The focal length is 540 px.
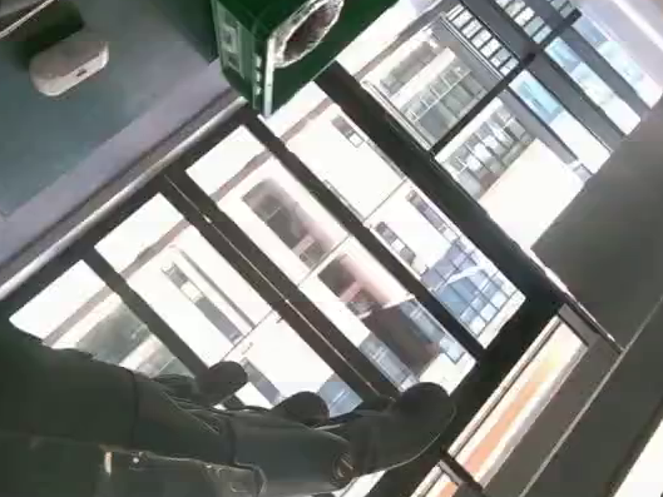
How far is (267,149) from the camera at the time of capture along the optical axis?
334.8 cm

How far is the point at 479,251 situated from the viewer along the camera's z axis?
3453 mm

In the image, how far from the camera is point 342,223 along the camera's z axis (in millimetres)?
3301

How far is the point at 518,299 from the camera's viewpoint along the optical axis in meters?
3.418

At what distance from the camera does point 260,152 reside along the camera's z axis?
3.341 meters

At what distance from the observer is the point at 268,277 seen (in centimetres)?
310.1

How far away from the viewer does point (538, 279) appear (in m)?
3.434

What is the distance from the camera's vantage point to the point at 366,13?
97.7cm
